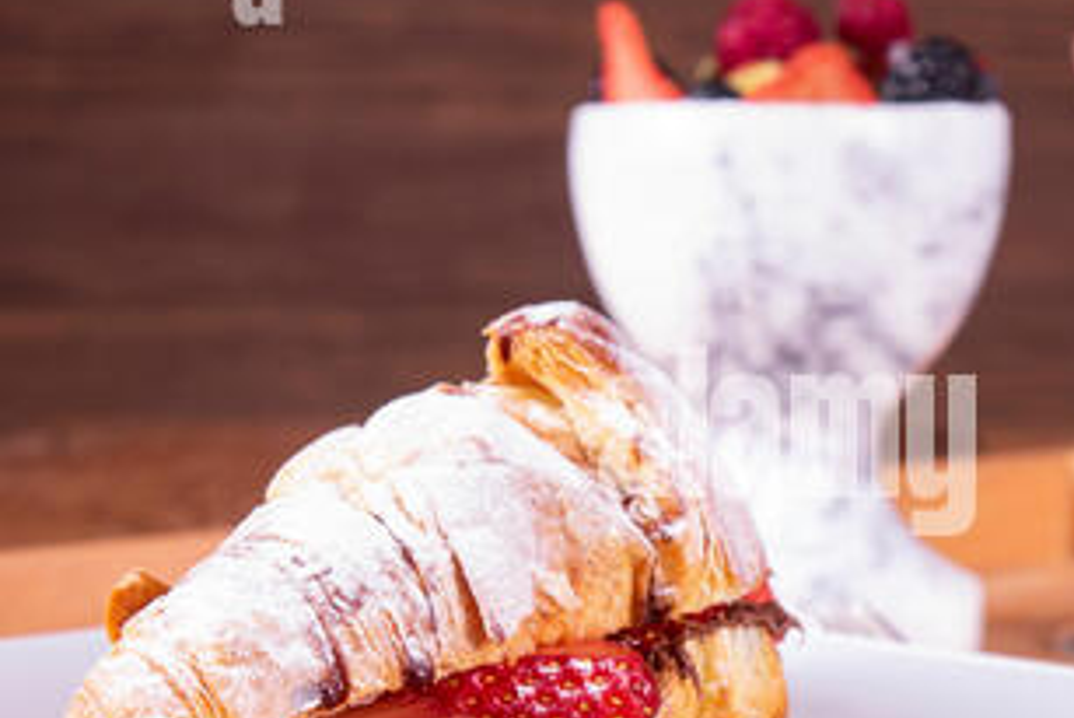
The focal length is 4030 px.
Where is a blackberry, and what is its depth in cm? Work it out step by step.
Pixel: (935, 71)
Edge pixels: (886, 68), (991, 82)
Size in the image = √((991 − 886)² + (82 − 68)²) = 106 px
Physical size ≈ 2.3 cm
Depth = focal length × physical size ÷ size in the image = 4030 × 2.3 ÷ 106 = 87.4 cm
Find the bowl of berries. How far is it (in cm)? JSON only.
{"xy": [799, 243], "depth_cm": 87.4}
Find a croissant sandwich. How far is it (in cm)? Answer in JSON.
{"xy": [439, 656], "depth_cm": 63.1}
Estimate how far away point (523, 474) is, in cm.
64.9
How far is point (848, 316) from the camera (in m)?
0.884
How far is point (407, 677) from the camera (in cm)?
62.8
